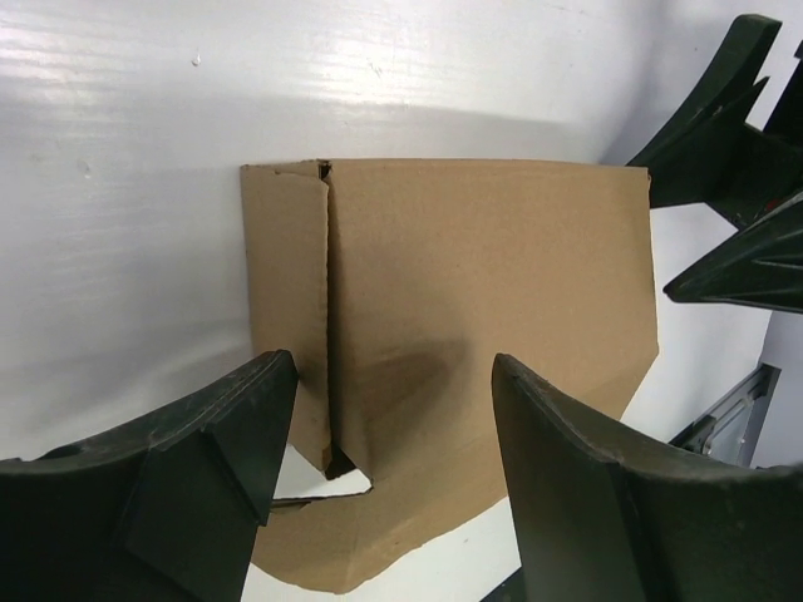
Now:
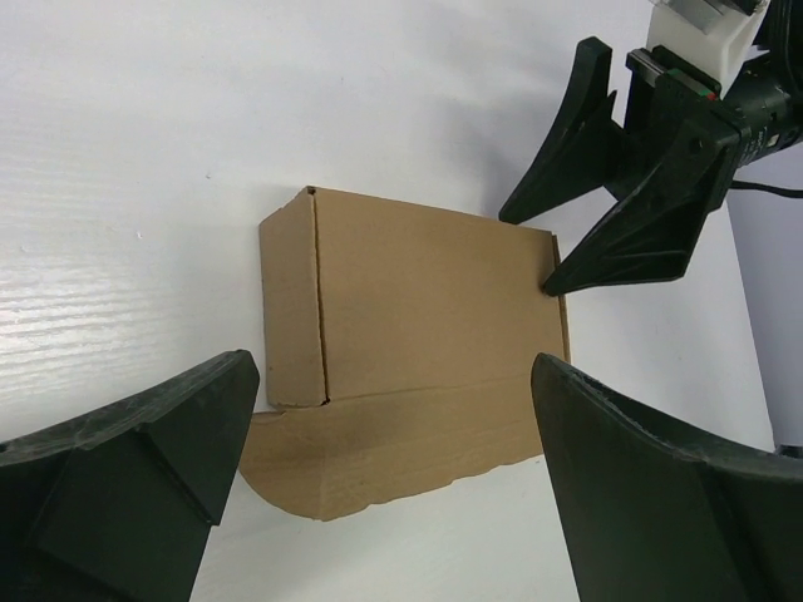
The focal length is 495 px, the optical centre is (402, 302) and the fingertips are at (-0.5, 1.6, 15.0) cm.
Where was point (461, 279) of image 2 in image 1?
[537, 259]
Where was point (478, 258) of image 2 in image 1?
[564, 228]
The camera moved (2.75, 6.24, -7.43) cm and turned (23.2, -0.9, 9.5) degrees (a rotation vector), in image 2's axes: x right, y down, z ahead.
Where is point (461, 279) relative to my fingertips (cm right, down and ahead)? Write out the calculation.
Same point in image 1: (537, 259)
Lens distortion: small
Corrected for the turn = (537, 259) rotated by (-23.2, 0.9, -9.5) degrees = (559, 440)
Disparity in y = 440 - 279 = 161 px
Pixels from centre = 440 - 302 = 138 px
Depth = (focal length * move down - pixels from centre * move ahead) / disparity = (495 * 6.24 - 138 * (-7.43)) / 161 = (3088.8 - (-1025.34)) / 161 = 4114.14 / 161 = 25.6 cm
Right of the camera = (x - centre x) * depth / focal length = (461 - 402) * 25.6 / 495 = 3.1 cm
Down from the camera = (y - centre y) * depth / focal length = (279 - 302) * 25.6 / 495 = -1.2 cm
Offset = (right, down, depth) - fingertips = (3.1, -1.2, 25.6) - (-0.5, 1.6, 15.0) = (3.6, -2.8, 10.6) cm
Would the fingertips close on that exact spot? no
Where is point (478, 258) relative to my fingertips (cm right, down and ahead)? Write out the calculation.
Same point in image 1: (564, 228)
Lens distortion: small
Corrected for the turn = (564, 228) rotated by (-23.2, 0.9, -9.5) degrees = (577, 404)
Disparity in y = 404 - 258 = 146 px
Pixels from centre = 404 - 302 = 102 px
Depth = (focal length * move down - pixels from centre * move ahead) / disparity = (495 * 6.24 - 102 * (-7.43)) / 146 = (3088.8 - (-757.86)) / 146 = 3846.66 / 146 = 26.3 cm
Right of the camera = (x - centre x) * depth / focal length = (478 - 402) * 26.3 / 495 = 4.0 cm
Down from the camera = (y - centre y) * depth / focal length = (258 - 302) * 26.3 / 495 = -2.3 cm
Offset = (right, down, depth) - fingertips = (4.0, -2.3, 26.3) - (-0.5, 1.6, 15.0) = (4.5, -3.9, 11.3) cm
Would the fingertips close on that exact spot? no
